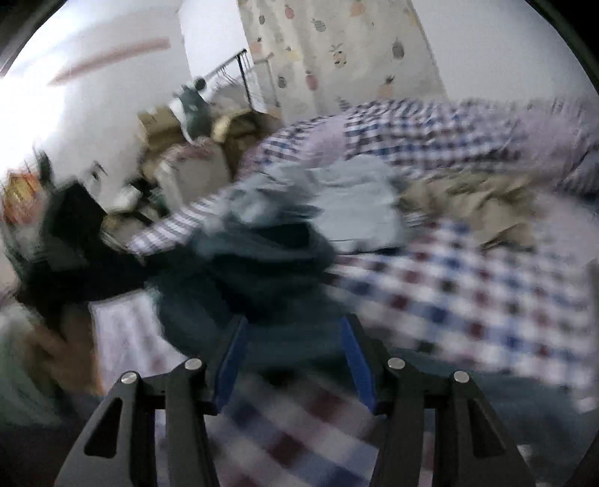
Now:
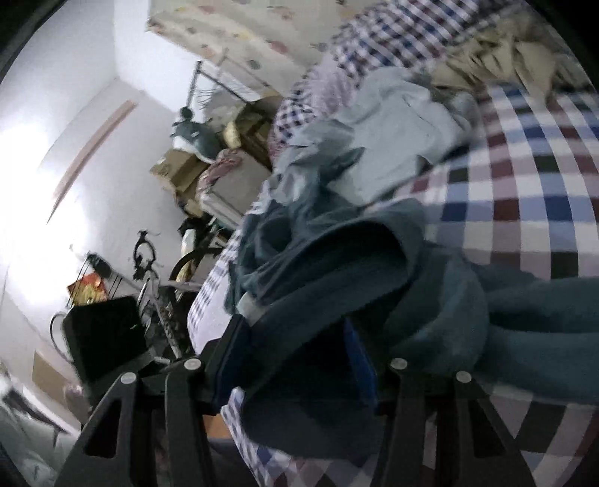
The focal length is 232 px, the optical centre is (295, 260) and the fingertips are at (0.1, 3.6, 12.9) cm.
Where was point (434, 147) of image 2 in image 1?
[373, 240]
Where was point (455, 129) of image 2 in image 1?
[396, 235]
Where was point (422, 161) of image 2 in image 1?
[357, 245]
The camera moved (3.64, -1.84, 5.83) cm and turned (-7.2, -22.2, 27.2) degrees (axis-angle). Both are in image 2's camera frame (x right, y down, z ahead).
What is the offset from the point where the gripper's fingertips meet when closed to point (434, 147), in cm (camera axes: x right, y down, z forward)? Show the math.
In image 1: (373, 240)
Lens distortion: too large to triangulate
Depth ≈ 20.2 cm
Right of the camera ≈ 15.7 cm
Down from the camera ≈ -12.7 cm
Offset = (right, down, depth) − fingertips = (15.7, -12.7, 20.2) − (0.1, 3.6, 12.9) = (15.6, -16.3, 7.3) cm
Would closing now pinch that exact spot? no
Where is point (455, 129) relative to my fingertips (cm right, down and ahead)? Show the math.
In image 1: (396, 235)
Lens distortion: too large to triangulate
Depth ≈ 17.3 cm
Right of the camera ≈ 17.2 cm
Down from the camera ≈ -14.1 cm
Offset = (right, down, depth) − fingertips = (17.2, -14.1, 17.3) − (0.1, 3.6, 12.9) = (17.1, -17.7, 4.4) cm
Would closing now pinch that exact spot? no
